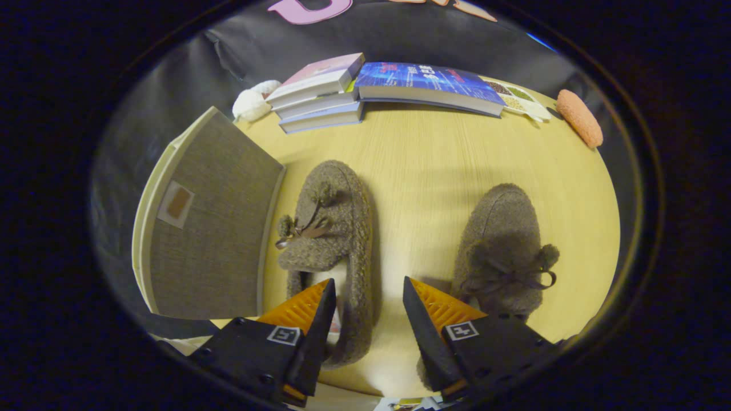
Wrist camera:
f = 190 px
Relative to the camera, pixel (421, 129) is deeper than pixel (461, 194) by 0.057 meters.
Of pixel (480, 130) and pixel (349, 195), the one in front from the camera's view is pixel (349, 195).
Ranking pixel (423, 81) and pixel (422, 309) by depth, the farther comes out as pixel (423, 81).
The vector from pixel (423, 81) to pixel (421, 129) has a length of 0.111 meters.
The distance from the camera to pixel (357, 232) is 0.162 meters.
